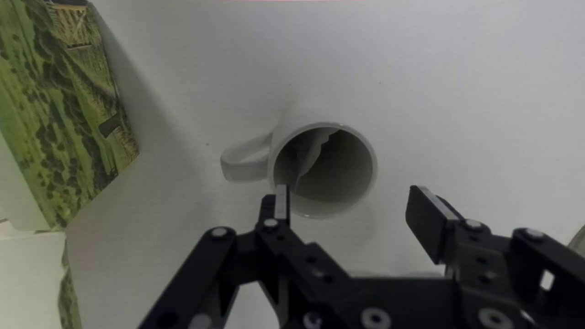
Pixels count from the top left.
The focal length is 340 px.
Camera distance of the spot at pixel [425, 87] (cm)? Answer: 29.4 cm
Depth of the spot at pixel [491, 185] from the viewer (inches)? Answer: 13.5 in
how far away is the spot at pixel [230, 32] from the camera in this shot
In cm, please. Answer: 26.6 cm
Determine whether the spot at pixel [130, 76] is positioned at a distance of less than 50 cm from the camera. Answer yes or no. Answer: yes
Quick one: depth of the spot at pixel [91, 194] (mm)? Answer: 227 mm
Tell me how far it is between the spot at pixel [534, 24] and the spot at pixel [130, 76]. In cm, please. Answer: 33.6 cm
